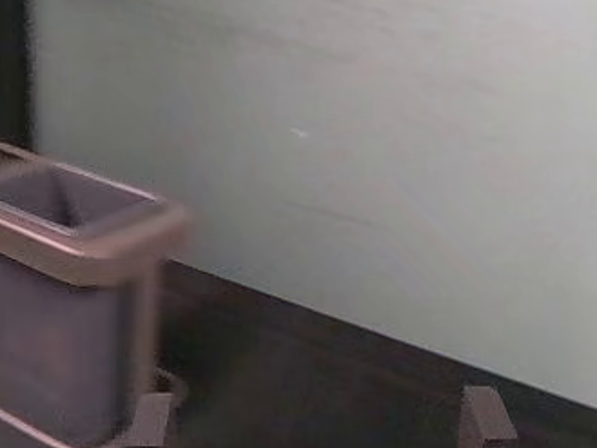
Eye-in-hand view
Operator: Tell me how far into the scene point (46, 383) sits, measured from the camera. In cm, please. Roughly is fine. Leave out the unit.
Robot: 27
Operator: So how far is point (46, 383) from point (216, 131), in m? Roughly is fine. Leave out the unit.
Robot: 0.66
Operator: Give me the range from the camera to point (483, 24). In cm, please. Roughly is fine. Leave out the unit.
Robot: 72
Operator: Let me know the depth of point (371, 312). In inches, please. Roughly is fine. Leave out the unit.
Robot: 35
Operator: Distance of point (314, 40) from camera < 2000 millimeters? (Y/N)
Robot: Y.
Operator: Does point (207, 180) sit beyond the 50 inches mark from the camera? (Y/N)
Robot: N.
